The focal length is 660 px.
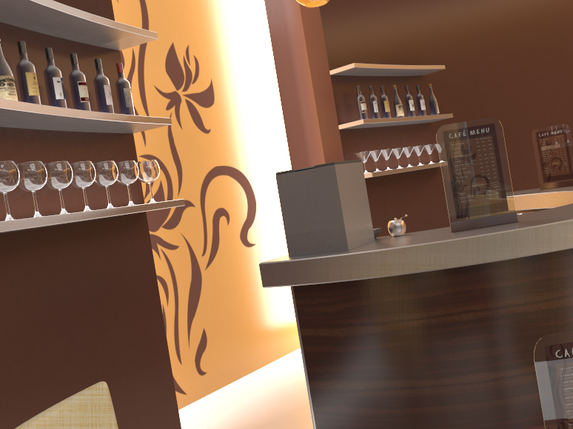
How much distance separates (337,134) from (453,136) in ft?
9.19

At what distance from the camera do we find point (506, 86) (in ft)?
22.0

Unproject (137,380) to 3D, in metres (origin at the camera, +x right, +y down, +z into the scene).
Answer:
(-0.73, 0.81, 3.25)

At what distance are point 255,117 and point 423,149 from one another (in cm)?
159

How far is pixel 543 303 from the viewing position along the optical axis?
2339 millimetres

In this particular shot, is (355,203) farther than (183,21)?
No

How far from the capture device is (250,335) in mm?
5268

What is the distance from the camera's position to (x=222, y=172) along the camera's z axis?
205 inches

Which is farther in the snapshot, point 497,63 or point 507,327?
point 497,63

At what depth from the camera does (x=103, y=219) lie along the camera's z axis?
3.17 m

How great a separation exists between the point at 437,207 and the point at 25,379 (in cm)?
432

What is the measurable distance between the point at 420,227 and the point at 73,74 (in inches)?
148

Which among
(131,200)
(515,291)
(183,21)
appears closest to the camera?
(515,291)

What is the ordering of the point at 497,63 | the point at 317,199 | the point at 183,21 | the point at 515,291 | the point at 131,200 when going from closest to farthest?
the point at 515,291 → the point at 317,199 → the point at 131,200 → the point at 183,21 → the point at 497,63

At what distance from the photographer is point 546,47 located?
6.98 meters

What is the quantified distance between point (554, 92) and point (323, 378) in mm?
5580

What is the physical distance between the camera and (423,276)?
7.74ft

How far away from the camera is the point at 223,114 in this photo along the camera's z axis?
531 centimetres

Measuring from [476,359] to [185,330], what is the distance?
2.75m

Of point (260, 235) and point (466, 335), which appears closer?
point (466, 335)

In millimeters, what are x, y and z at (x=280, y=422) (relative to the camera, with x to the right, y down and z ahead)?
(-33, 1249, 3976)

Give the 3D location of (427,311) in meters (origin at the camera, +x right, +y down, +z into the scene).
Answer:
(0.51, 0.35, 2.36)

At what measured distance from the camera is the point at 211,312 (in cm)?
493
